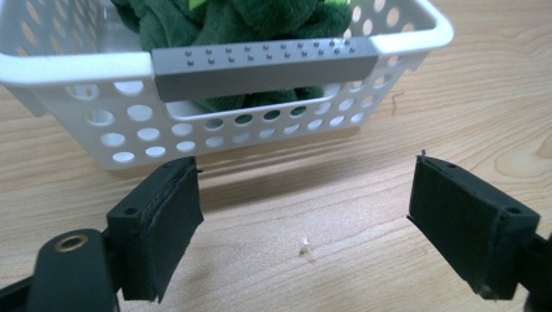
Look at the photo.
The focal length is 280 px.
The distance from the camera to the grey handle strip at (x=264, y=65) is 9.4 centimetres.
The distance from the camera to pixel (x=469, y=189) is 7.3 centimetres.
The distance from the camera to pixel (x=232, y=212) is 14.3 centimetres.
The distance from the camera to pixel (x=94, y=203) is 13.5 centimetres.
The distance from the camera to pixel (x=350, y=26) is 18.1 centimetres.
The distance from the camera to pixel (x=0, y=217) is 12.6 centimetres.
